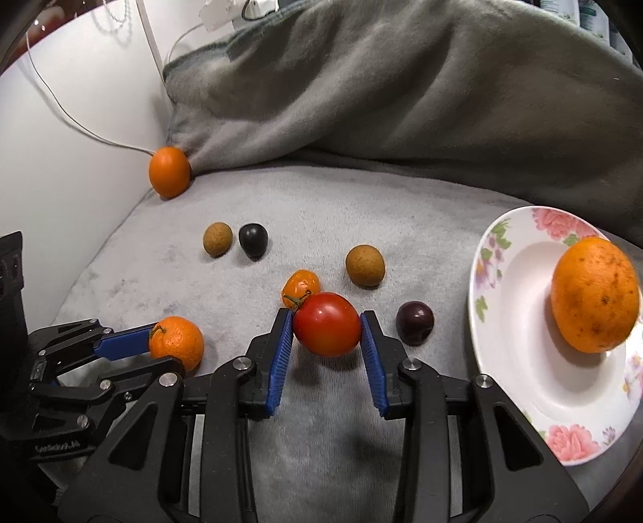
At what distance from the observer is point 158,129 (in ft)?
1.064

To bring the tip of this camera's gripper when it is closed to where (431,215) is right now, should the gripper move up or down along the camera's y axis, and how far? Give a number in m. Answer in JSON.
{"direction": "up", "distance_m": 0.068}

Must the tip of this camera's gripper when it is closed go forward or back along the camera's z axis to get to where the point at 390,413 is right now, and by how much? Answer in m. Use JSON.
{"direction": "back", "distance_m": 0.065}

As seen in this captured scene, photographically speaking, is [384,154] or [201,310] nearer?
[201,310]

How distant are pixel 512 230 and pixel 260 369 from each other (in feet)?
0.557

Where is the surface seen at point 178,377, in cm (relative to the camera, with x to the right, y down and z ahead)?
(-4.9, 4.2, 6.6)

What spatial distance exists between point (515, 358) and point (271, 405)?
5.00 inches

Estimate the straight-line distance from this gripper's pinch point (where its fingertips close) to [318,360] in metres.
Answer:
0.025

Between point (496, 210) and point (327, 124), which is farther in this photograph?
point (327, 124)

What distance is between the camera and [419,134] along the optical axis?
0.191m

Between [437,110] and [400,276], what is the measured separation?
0.141 meters

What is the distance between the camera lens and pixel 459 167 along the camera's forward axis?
0.203m

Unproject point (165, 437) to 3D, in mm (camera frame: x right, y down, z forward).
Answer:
(-41, 48, 41)

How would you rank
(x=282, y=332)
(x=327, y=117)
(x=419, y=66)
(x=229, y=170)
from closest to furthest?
(x=282, y=332), (x=419, y=66), (x=327, y=117), (x=229, y=170)

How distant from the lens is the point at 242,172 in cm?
29.4

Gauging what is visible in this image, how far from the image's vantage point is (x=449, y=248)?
0.541ft

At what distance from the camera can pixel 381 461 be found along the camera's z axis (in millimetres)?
88

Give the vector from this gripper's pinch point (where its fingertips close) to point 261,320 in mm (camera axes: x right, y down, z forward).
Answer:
(-43, 8, 28)

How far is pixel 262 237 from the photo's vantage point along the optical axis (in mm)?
188

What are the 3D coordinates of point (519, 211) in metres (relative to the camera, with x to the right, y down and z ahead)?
(0.141, -0.030, 0.134)

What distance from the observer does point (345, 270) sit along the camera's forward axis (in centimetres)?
17.1

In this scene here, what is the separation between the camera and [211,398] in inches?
2.34

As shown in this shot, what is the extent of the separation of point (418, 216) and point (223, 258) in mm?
168

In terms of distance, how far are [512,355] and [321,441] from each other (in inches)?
4.41

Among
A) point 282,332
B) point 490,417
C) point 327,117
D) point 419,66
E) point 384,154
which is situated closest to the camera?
point 490,417

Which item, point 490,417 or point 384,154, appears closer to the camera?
point 490,417

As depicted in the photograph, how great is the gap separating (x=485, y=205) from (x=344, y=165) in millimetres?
155
